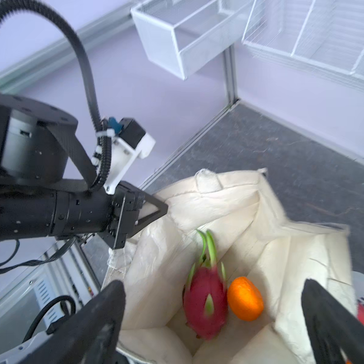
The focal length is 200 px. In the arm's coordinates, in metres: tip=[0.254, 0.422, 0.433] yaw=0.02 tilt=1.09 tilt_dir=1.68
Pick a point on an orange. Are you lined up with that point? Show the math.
Orange: pixel (245, 302)
Going straight down, the gripper lands at: (245, 320)
Gap right in the picture ≈ 0.004 m
Gap up in the picture ≈ 0.025 m
Picture right, in the arm's axes = (cos(yaw), sin(yaw)) = (cos(0.02), sin(0.02)) = (1.000, 0.020)
Picture up, in the arm's axes = (-sin(yaw), cos(yaw)) = (-0.020, 1.000)
Move = gap right × picture right + gap up × picture up = 0.004 × (1.000, 0.020) + 0.025 × (-0.020, 1.000) = (0.004, 0.025) m
Goal = tip + move = (0.254, 0.422) + (0.004, 0.025) = (0.258, 0.447) m
Distance to move = √(0.004² + 0.025²) = 0.025 m
Lined up (within 0.02 m)? 0.025 ≥ 0.02, so no
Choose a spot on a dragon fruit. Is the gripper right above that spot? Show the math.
Dragon fruit: pixel (205, 302)
Going straight down, the gripper lands at: (245, 320)
Gap right in the picture ≈ -0.067 m
Gap up in the picture ≈ 0.026 m
Picture right, in the arm's axes = (cos(yaw), sin(yaw)) = (cos(0.02), sin(0.02)) = (1.000, 0.020)
Picture up, in the arm's axes = (-sin(yaw), cos(yaw)) = (-0.020, 1.000)
Move = gap right × picture right + gap up × picture up = -0.067 × (1.000, 0.020) + 0.026 × (-0.020, 1.000) = (-0.068, 0.025) m
Goal = tip + move = (0.254, 0.422) + (-0.068, 0.025) = (0.186, 0.447) m
Distance to move = √((-0.068)² + 0.025²) = 0.072 m
Lined up (within 0.02 m)? 0.072 ≥ 0.02, so no
